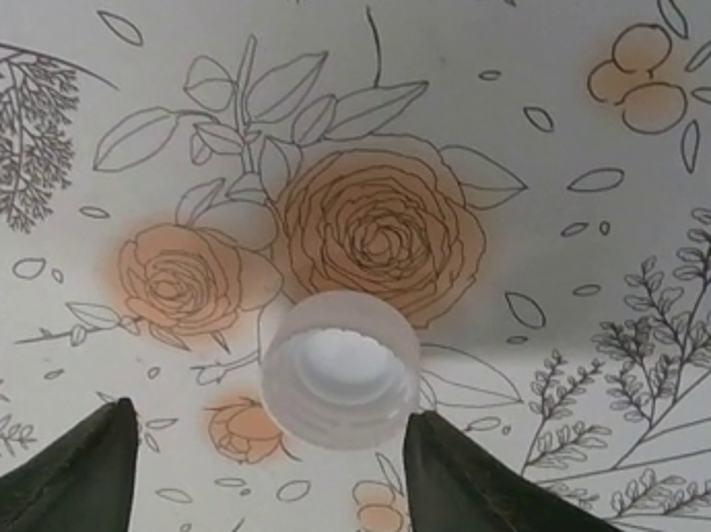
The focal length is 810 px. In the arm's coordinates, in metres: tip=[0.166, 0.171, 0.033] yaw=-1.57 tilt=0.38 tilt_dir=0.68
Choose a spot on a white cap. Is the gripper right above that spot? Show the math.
White cap: pixel (341, 368)
Where the gripper would land: (283, 385)
Gap right in the picture ≈ 0.010 m
Gap up in the picture ≈ 0.004 m
Picture right, in the arm's axes = (cos(yaw), sin(yaw)) = (cos(-1.57), sin(-1.57)) = (0.001, -1.000)
Picture up, in the arm's axes = (-sin(yaw), cos(yaw)) = (1.000, 0.001)
Move = gap right × picture right + gap up × picture up = 0.010 × (0.001, -1.000) + 0.004 × (1.000, 0.001) = (0.004, -0.010) m
New position = tip + move = (0.166, 0.171) + (0.004, -0.010) = (0.170, 0.161) m
Distance to move = √(0.004² + (-0.010)²) = 0.011 m
Lined up (within 0.02 m)? 0.011 < 0.02, so yes
